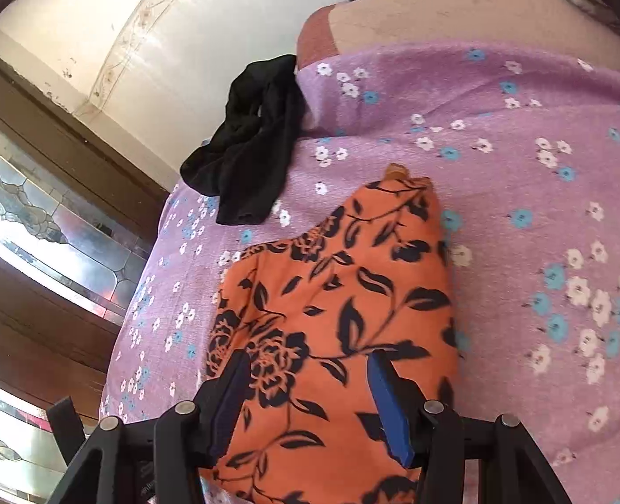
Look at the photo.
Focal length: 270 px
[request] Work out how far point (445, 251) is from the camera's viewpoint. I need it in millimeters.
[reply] 185 mm
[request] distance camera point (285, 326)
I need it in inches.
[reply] 8.3 in
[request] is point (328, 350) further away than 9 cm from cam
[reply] Yes
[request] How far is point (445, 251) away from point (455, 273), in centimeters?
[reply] 3.6 cm
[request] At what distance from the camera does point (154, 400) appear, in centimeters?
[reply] 32.4 cm
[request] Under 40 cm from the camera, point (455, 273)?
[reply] Yes
